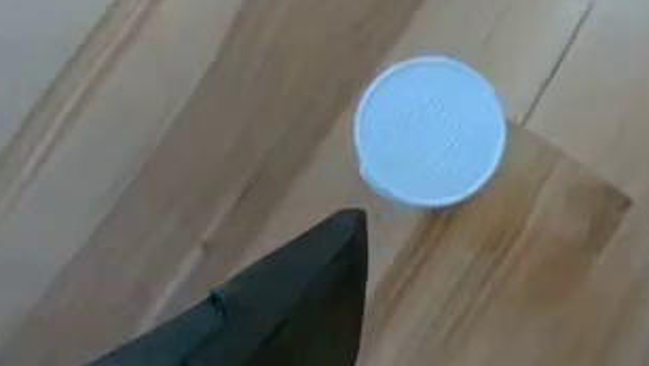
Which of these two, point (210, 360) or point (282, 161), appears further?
point (282, 161)

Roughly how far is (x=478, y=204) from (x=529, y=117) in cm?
2.7

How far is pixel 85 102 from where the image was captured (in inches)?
7.60

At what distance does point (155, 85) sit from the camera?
0.190 m

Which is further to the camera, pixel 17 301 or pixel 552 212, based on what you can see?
pixel 17 301

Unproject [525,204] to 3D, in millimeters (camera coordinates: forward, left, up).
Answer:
(175, -53, -6)

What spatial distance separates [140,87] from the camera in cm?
19.1

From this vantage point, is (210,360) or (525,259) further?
(525,259)

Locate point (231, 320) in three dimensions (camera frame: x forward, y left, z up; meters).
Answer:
(0.072, 0.009, -0.013)

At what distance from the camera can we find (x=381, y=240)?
181 millimetres

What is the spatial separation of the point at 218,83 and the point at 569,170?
0.096m

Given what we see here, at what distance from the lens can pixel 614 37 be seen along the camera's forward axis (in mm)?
172

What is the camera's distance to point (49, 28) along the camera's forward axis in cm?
19.5

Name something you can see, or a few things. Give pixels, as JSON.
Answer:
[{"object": "small white-capped bottle", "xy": [428, 132]}]

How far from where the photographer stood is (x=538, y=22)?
175 mm

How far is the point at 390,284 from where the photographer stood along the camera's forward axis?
181mm

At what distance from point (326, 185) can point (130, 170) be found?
0.051 metres

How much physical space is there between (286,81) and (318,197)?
32 millimetres
